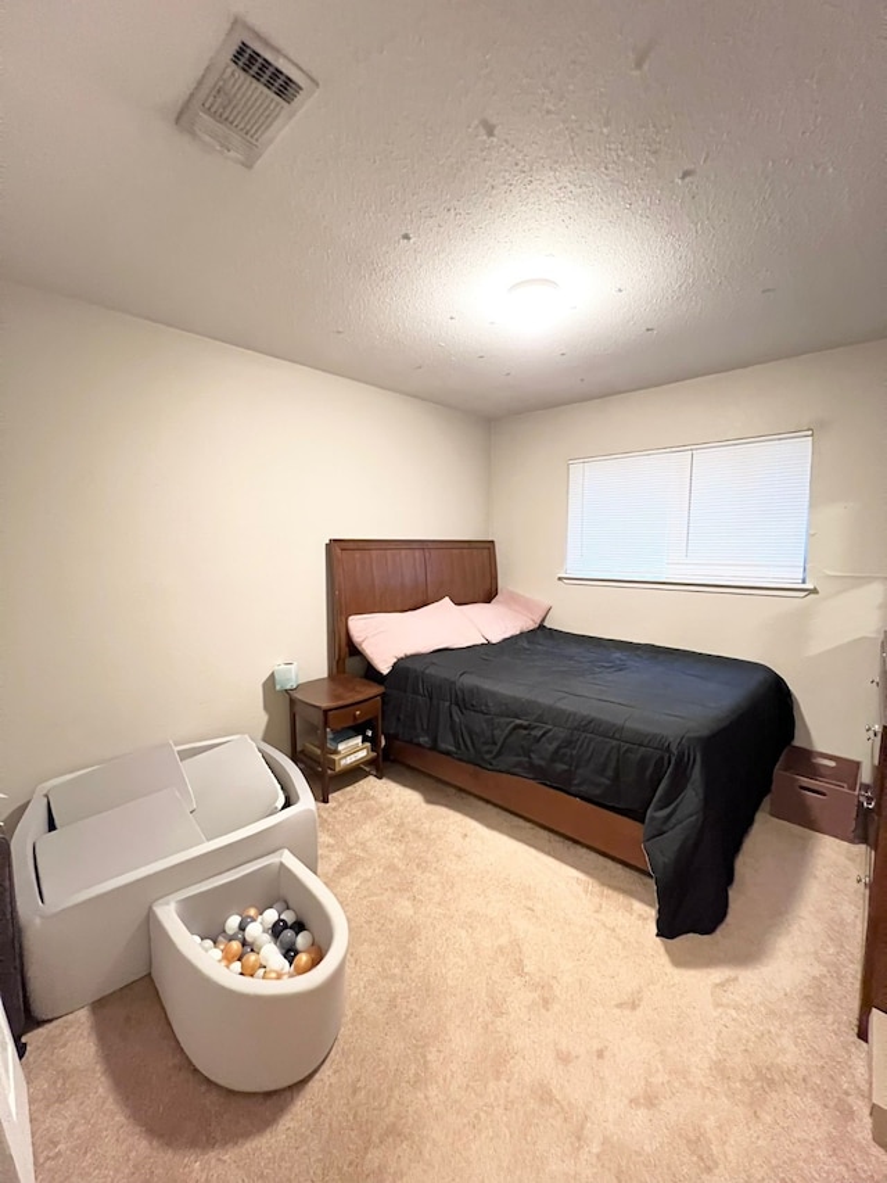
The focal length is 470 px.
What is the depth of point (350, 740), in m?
2.646
